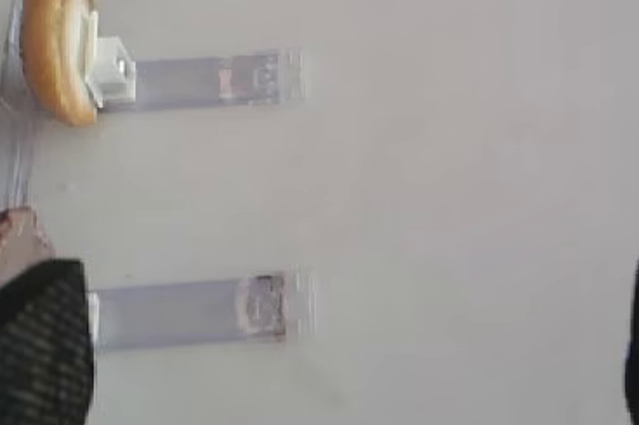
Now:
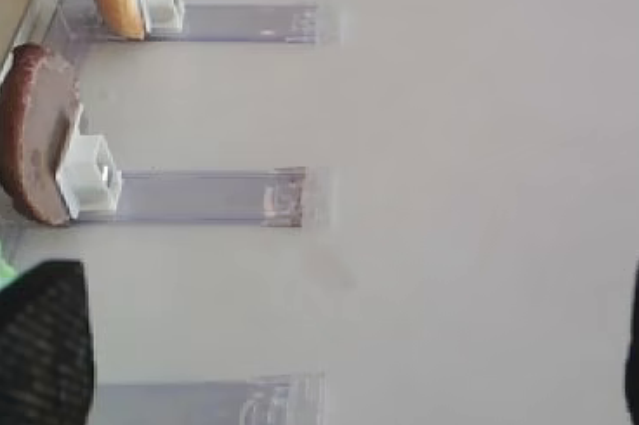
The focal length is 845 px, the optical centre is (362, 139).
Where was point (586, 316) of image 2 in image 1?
[561, 424]
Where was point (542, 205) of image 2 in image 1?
[518, 296]
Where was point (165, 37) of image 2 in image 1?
[119, 108]
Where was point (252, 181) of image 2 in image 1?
[231, 289]
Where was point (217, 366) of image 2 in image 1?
out of view
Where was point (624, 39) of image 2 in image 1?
[596, 75]
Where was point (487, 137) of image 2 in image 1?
[461, 216]
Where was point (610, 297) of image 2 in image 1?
[584, 400]
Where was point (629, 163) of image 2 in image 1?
[601, 239]
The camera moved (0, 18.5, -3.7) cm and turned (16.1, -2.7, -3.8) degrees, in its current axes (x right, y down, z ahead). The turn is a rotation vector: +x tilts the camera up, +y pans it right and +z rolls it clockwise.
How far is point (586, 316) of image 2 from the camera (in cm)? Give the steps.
Match in image 1: (561, 424)
Lens distortion: small
With the camera's turn undone = (561, 424) rotated by (-16.1, 2.7, 3.8) degrees = (607, 748)
Shift in y = 748 − 316 = 432 px
Pixels from centre = 748 − 139 = 609 px
Depth = (focal length × move down − pixels from centre × move ahead) ÷ shift = (845 × 18.5 − 609 × (-3.7)) ÷ 432 = (15632.5 − (-2253.3)) ÷ 432 = 17885.8 ÷ 432 = 41.4 cm
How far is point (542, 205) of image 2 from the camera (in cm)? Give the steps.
Match in image 1: (518, 296)
Lens distortion: small
With the camera's turn undone = (518, 296) rotated by (-16.1, 2.7, 3.8) degrees = (558, 579)
Shift in y = 579 − 205 = 374 px
Pixels from centre = 579 − 139 = 440 px
Depth = (focal length × move down − pixels from centre × move ahead) ÷ shift = (845 × 18.5 − 440 × (-3.7)) ÷ 374 = (15632.5 − (-1628)) ÷ 374 = 17260.5 ÷ 374 = 46.2 cm
